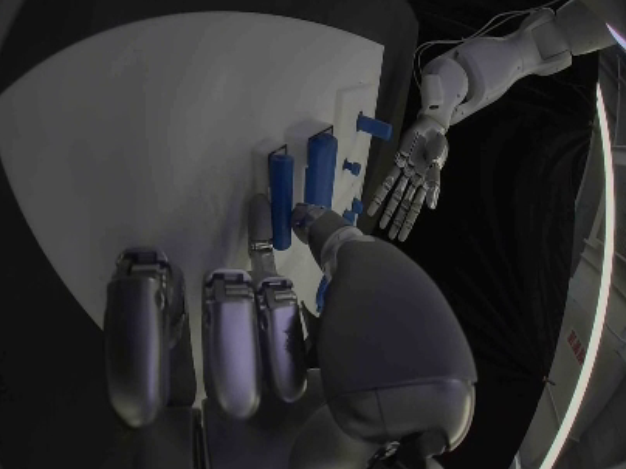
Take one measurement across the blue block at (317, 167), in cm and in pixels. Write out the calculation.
True size ≈ 2.1 cm
Edge pixels: (307, 167), (335, 169)
Size in the image = sqrt((335 - 307)^2 + (169 - 167)^2) = 28 px
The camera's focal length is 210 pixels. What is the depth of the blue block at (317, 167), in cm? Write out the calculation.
Depth = focal length * true size / size in the image = 210 * 2.1 / 28 = 15.8 cm
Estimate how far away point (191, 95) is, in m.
0.074
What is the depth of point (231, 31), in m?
0.077
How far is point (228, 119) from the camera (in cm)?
9.7
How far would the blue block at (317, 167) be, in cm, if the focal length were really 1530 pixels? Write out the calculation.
Depth = focal length * true size / size in the image = 1530 * 2.1 / 28 = 114.8 cm
